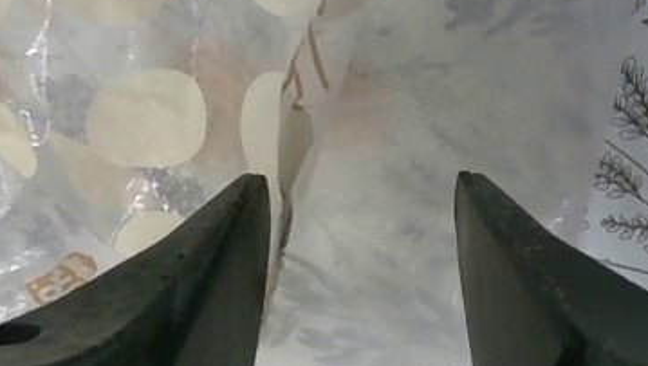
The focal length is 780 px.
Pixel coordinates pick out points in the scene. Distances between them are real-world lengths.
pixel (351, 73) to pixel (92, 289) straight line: 13 cm.
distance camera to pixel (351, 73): 21 cm.
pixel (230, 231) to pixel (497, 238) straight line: 4 cm.
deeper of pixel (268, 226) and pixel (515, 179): Pixel (515, 179).
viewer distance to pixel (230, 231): 12 cm.
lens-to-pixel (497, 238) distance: 11 cm.
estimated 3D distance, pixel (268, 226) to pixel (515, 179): 8 cm.
